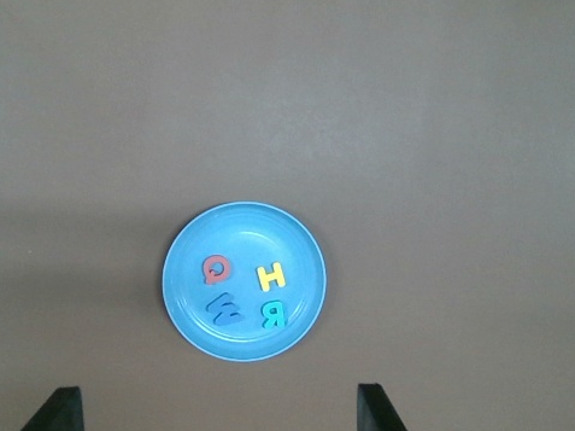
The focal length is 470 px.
From the image, the width of the blue plate is estimated at 198 mm.
From where the picture was taken, the blue plate is about 569 mm away.
